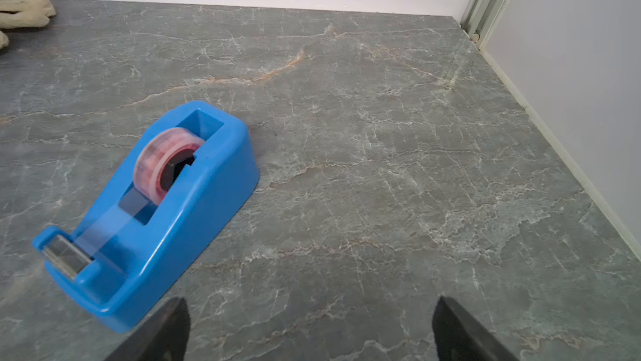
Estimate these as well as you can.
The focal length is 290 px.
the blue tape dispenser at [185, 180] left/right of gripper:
Left.
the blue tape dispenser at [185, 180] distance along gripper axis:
6.9 centimeters.
